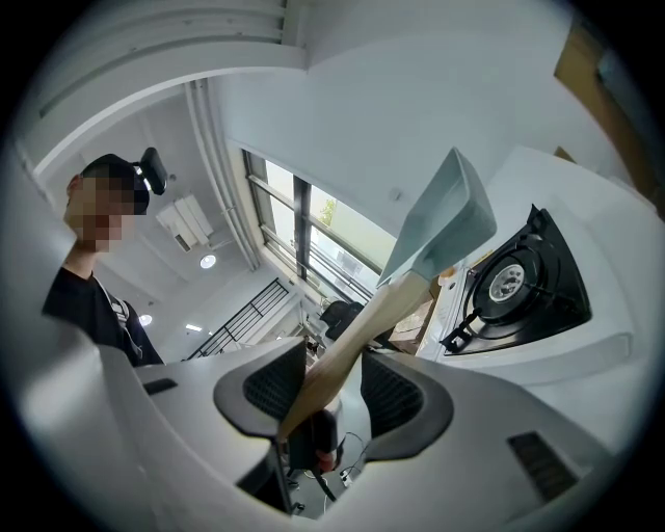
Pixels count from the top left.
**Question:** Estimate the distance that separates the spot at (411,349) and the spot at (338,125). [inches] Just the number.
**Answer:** 77.6

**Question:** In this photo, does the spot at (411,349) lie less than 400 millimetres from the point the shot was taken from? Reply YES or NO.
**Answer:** NO

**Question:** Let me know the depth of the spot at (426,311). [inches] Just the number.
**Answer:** 42.8

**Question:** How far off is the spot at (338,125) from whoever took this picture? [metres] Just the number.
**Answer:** 1.091

